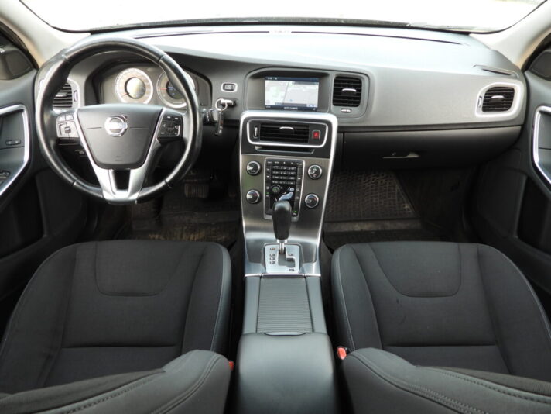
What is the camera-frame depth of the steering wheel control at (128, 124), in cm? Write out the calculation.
Opposite edges: (118, 36), (118, 204)
True size parallel to the image plane ≈ 39.9 cm
Apparent size = 204 − 36 = 168 px
Focal length ≈ 380 px
Depth = focal length × true size / apparent size = 380 × 39.9 / 168 = 90.2 cm
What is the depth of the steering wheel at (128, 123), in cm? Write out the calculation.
Opposite edges: (35, 119), (201, 119)
True size parallel to the image plane ≈ 39.4 cm
Apparent size = 201 − 35 = 166 px
Depth = focal length × true size / apparent size = 380 × 39.4 / 166 = 90.2 cm
